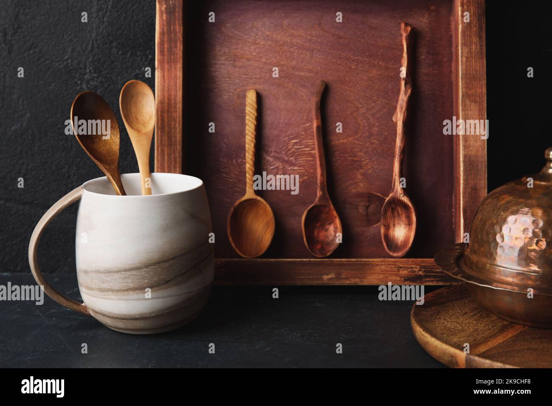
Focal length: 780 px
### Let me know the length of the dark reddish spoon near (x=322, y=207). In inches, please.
5.3

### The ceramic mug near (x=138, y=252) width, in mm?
118

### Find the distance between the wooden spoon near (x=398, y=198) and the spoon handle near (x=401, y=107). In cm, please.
6.8

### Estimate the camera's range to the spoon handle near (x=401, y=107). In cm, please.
58.8

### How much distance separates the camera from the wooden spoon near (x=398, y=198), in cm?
59.0

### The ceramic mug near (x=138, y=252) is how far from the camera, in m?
0.495

